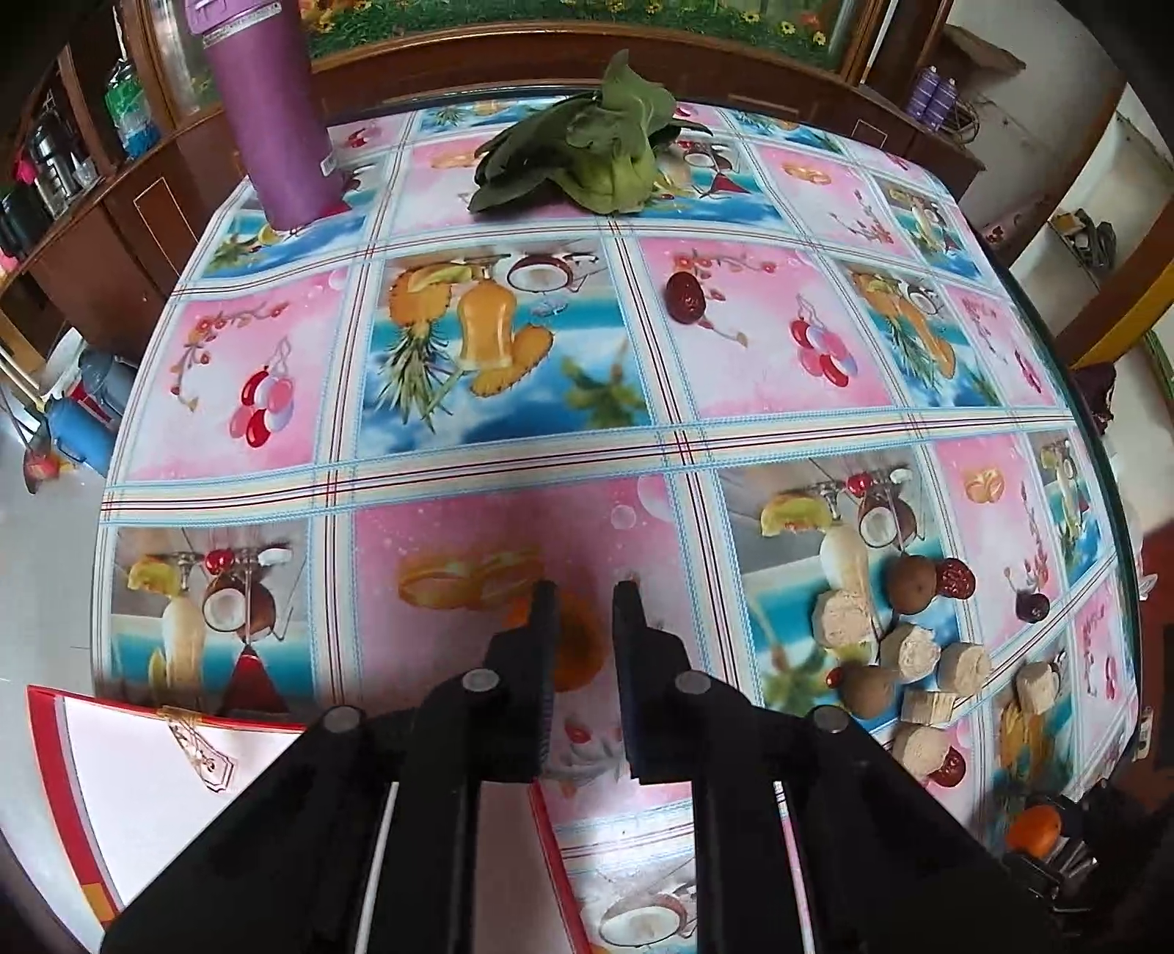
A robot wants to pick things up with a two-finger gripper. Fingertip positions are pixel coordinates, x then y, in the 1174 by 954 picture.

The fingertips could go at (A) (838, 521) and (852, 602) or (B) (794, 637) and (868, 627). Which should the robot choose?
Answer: B

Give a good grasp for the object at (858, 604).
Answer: [[787, 627], [872, 625]]

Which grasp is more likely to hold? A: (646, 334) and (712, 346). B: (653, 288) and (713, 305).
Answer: B

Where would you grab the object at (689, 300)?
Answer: [[645, 299], [719, 308]]

